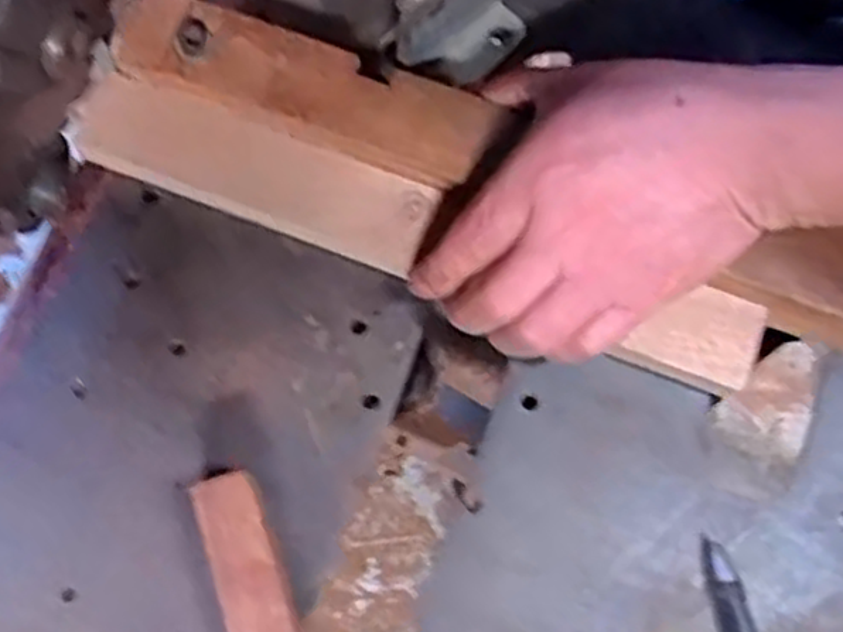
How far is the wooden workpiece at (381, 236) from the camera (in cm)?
41.4
